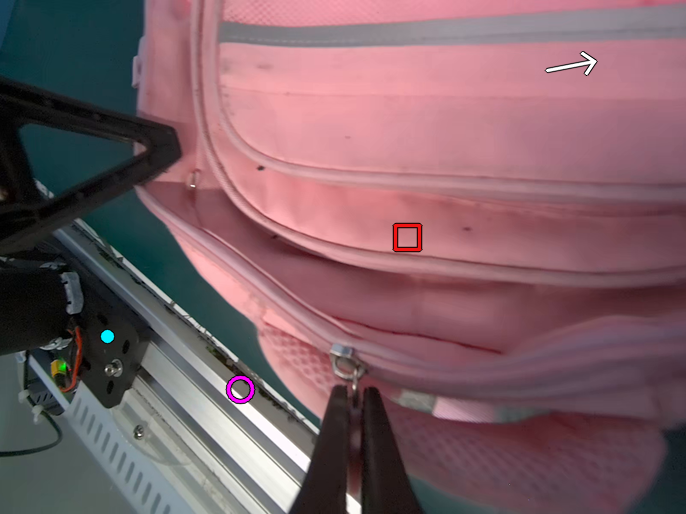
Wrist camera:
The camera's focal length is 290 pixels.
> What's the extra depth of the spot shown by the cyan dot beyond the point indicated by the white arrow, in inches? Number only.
6
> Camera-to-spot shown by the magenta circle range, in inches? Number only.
8
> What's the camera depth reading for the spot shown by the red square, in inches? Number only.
4
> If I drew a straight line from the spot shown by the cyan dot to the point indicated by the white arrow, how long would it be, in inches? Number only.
13
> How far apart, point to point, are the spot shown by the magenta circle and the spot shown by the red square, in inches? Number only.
6
